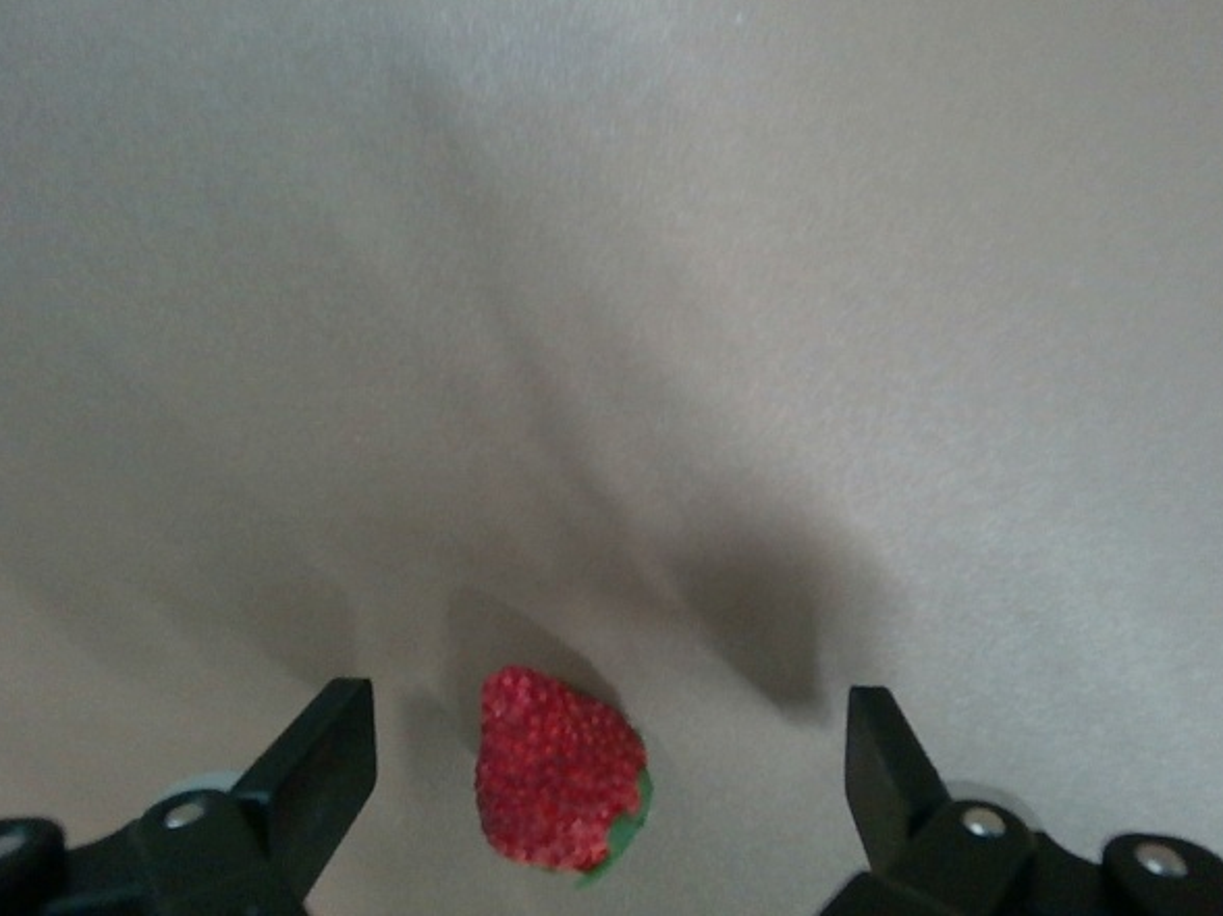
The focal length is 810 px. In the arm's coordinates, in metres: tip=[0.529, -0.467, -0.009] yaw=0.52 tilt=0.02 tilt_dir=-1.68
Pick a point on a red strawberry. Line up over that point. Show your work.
Red strawberry: at (561, 765)
Going straight down, the gripper lands at: (612, 730)
Offset right in the image: about -0.007 m
Offset up in the image: about 0.004 m
Image right, in the arm's axes = (cos(yaw), sin(yaw)) = (cos(0.52), sin(0.52)) = (0.868, 0.497)
Image up, in the arm's axes = (-sin(yaw), cos(yaw)) = (-0.497, 0.868)
Move = offset right * image right + offset up * image up = -0.007 * (0.868, 0.497) + 0.004 * (-0.497, 0.868) = (-0.008, 0.000) m
Goal = tip + move = (0.529, -0.467) + (-0.008, 0.000) = (0.521, -0.467) m
Distance to move = sqrt((-0.008)^2 + 0.000^2) = 0.008 m
Lined up before the move (within 0.02 m)? 0.008 < 0.02, so yes
